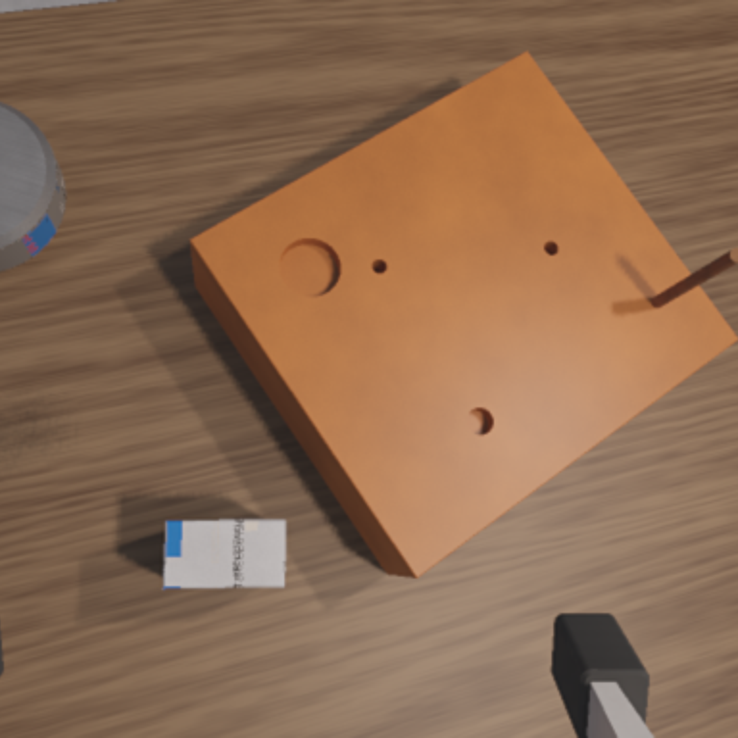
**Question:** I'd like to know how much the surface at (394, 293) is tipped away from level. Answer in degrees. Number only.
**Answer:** 0

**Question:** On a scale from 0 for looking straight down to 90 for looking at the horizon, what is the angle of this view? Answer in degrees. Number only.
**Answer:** 16

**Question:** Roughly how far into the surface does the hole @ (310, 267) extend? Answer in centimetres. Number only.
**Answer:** 0.9

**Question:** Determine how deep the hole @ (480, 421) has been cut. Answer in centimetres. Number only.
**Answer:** 0.9

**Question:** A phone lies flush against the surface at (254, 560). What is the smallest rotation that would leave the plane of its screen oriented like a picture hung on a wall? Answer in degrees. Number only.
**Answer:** 90

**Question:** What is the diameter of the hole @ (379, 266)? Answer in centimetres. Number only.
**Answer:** 0.7

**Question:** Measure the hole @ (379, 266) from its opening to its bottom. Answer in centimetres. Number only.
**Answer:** 1.4

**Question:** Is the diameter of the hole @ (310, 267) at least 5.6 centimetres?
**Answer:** No

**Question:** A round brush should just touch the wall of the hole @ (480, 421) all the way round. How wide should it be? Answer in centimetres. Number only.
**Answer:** 1.3

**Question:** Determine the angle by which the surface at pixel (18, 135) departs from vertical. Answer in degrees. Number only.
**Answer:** 89

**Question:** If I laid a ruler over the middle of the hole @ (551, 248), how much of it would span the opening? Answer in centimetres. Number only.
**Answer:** 0.8

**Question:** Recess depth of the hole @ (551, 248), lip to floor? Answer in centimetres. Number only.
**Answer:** 1.0

